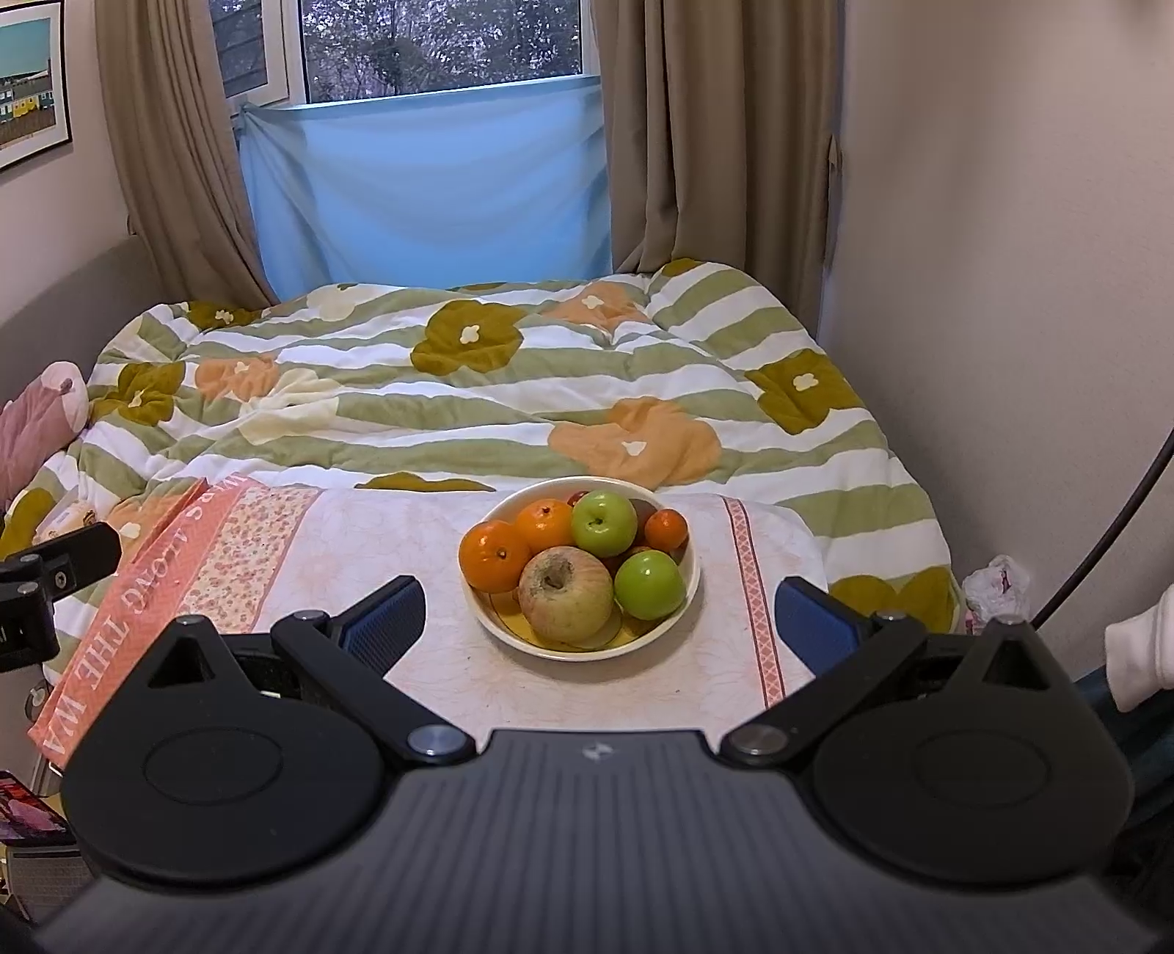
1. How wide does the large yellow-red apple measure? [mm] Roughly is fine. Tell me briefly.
71 mm wide.
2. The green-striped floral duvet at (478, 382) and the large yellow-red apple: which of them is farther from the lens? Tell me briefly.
That's the green-striped floral duvet.
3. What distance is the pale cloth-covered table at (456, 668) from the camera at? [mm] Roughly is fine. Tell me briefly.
That's 402 mm.
